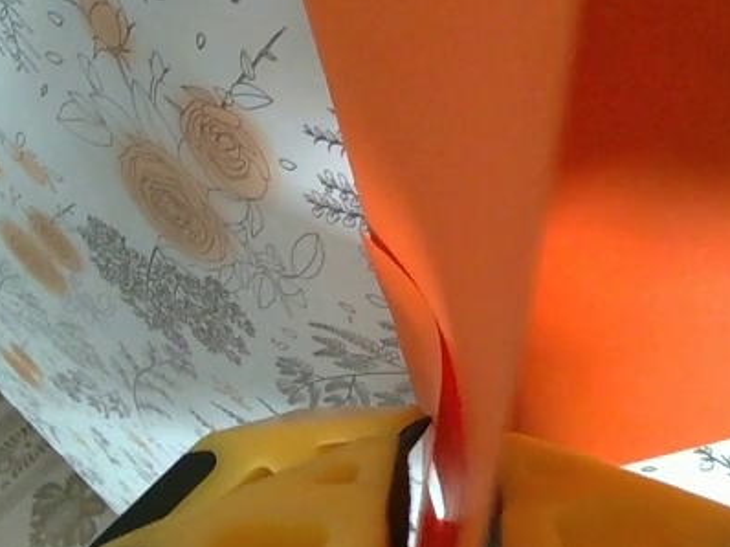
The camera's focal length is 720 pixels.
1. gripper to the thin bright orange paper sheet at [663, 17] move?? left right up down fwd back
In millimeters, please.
right 25 millimetres, up 55 millimetres, forward 13 millimetres
